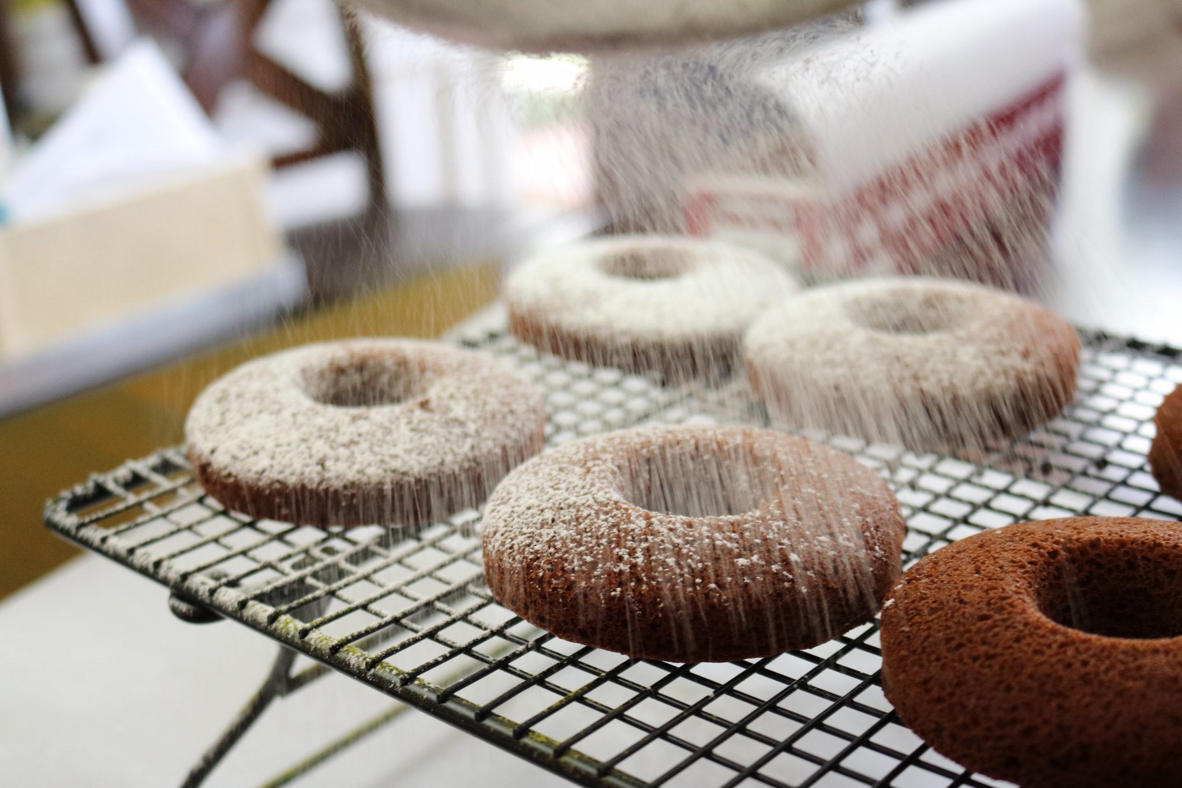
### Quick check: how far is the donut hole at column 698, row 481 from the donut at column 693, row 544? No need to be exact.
Looks like 4 cm.

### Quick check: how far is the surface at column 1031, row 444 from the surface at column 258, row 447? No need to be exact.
Looks like 17 cm.

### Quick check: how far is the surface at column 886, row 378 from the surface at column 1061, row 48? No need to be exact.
Looks like 12 cm.

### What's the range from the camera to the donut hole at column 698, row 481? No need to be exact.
The depth is 35 cm.

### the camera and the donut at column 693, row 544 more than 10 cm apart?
Yes.

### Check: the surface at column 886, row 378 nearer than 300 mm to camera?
No.

